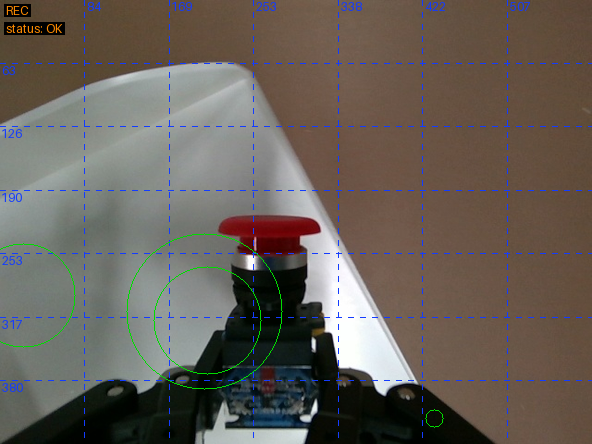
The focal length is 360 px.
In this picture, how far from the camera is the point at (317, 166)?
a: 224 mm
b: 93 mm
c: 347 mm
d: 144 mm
c
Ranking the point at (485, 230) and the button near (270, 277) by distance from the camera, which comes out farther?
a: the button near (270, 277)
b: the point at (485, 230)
b
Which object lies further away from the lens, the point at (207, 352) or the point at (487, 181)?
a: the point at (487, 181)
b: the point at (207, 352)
a
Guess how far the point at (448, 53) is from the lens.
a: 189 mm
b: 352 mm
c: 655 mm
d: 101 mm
b
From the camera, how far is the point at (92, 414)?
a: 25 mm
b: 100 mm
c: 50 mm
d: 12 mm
b
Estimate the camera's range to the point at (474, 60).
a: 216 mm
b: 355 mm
b
